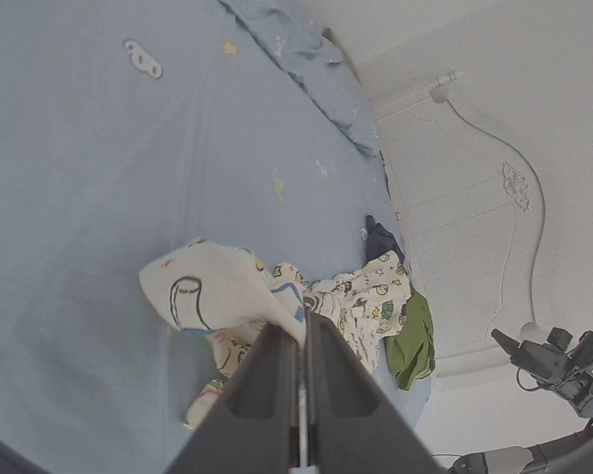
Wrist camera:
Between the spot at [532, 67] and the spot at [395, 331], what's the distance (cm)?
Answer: 146.6
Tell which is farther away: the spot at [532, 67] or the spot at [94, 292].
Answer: spot at [532, 67]
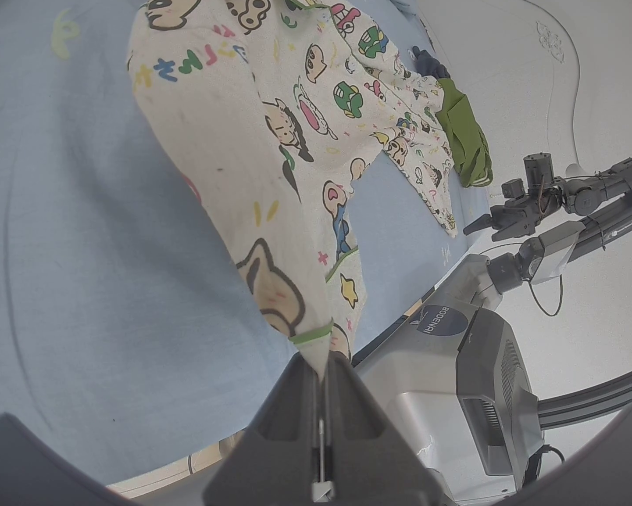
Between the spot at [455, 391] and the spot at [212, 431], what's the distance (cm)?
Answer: 20.3
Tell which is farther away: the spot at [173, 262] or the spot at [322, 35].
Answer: spot at [322, 35]
